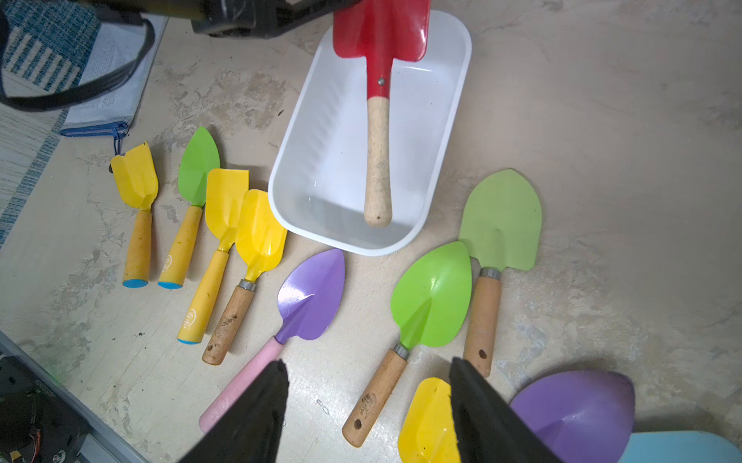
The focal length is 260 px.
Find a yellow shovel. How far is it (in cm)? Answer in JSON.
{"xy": [132, 168], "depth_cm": 38.9}
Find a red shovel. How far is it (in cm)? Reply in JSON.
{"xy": [380, 29], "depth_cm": 19.8}
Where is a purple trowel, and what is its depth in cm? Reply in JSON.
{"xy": [310, 293], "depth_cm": 30.1}
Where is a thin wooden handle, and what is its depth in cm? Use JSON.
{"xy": [356, 428], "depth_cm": 23.3}
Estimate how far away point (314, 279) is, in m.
0.298
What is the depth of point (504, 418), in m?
0.067
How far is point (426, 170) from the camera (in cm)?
30.7
